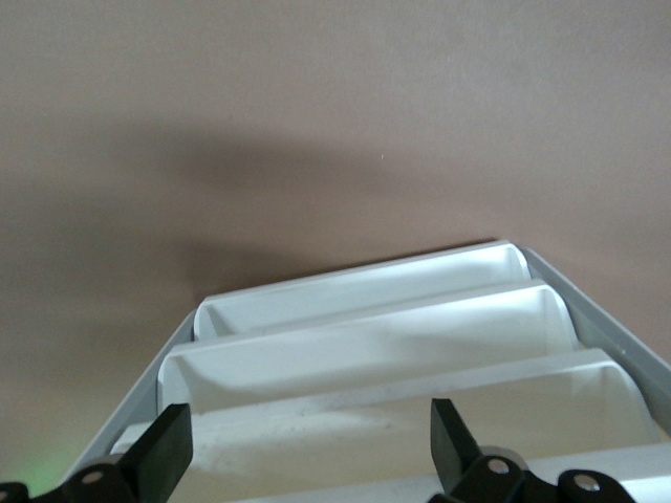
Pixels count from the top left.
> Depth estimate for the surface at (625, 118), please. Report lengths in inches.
About 11.1 in.
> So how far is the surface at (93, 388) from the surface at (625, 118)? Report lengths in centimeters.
My estimate is 49.2 cm.
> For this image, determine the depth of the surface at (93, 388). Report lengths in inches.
Close to 14.8 in.
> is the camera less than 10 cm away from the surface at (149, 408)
nope
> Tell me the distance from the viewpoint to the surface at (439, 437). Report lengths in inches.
Its depth is about 5.3 in.
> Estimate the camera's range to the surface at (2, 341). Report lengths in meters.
It's about 0.360 m away.
